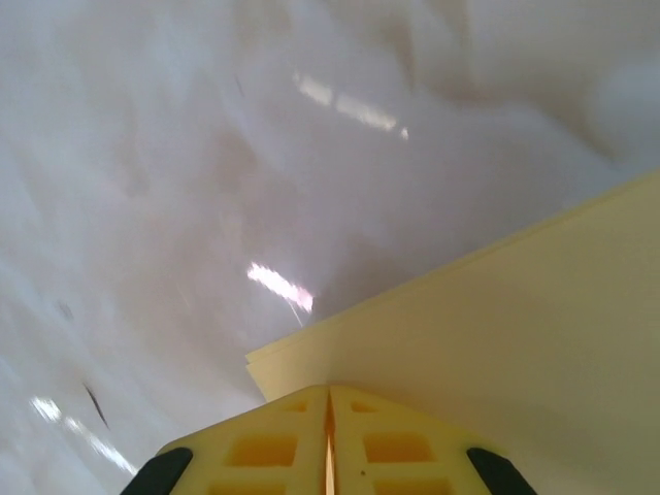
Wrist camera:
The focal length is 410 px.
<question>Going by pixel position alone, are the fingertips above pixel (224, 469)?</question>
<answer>yes</answer>
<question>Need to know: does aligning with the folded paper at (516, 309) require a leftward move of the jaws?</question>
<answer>no</answer>
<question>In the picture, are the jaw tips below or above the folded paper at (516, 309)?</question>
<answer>below</answer>
